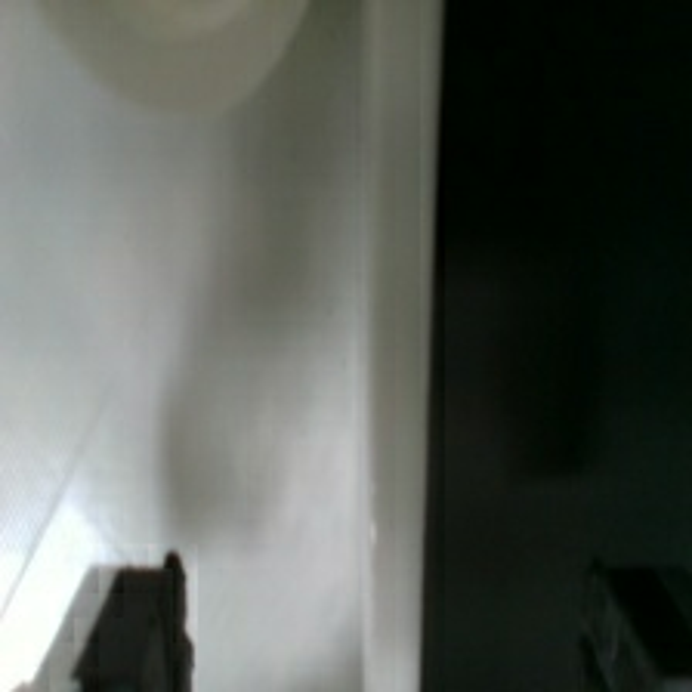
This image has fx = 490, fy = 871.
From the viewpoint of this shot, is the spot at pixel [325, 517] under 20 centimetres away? yes
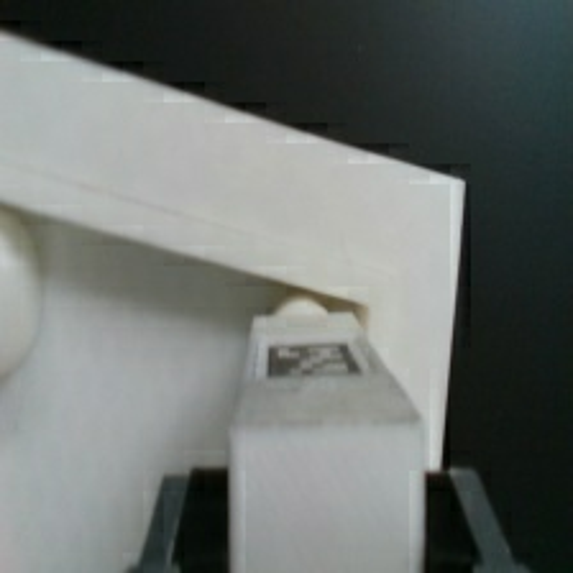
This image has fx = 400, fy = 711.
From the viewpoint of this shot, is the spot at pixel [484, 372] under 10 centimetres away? no
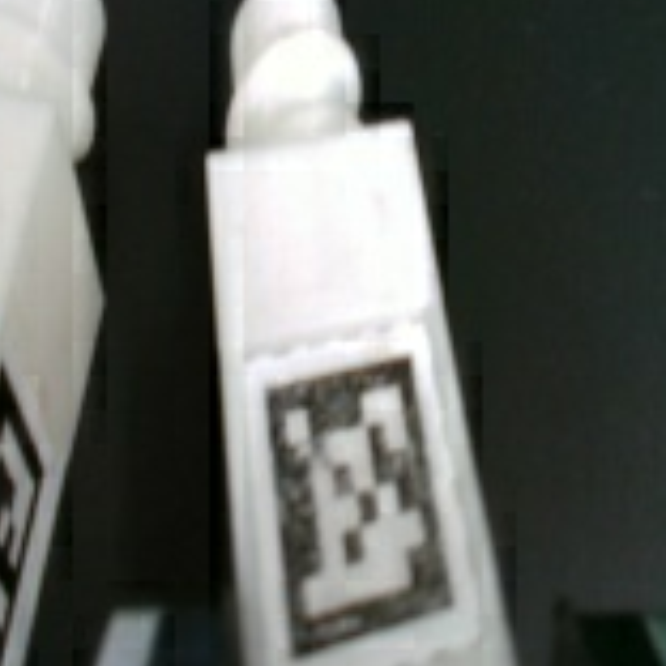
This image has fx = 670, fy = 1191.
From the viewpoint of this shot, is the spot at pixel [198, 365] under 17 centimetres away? yes
